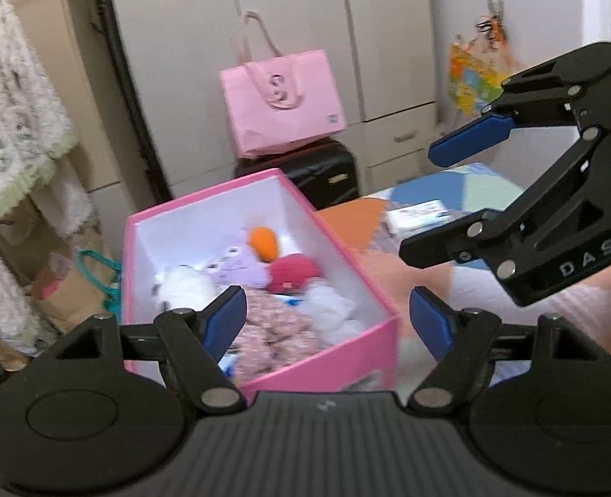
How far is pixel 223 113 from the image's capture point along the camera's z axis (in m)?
1.02

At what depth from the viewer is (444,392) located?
0.208ft

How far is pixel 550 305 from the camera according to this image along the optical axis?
0.34 m

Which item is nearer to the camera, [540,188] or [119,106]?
[540,188]

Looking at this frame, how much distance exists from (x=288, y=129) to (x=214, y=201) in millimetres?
588

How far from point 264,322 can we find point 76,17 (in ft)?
3.77

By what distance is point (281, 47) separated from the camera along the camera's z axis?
96.4 cm

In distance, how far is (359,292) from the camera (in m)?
0.30

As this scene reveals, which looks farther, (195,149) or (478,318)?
(195,149)

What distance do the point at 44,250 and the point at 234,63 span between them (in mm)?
944

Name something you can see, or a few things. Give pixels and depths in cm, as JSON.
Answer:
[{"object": "colourful bag", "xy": [473, 76], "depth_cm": 89.0}]

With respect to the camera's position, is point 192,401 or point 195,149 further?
point 195,149

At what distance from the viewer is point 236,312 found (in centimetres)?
13.0

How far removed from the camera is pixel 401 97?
120.7 centimetres

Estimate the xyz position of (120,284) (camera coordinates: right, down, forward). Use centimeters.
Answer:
(-56.4, 12.2, 100.6)

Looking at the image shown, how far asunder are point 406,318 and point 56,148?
99.0cm

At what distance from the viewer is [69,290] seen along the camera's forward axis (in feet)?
2.91

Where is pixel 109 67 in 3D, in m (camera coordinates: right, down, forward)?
(-0.707, -0.612, 1.027)
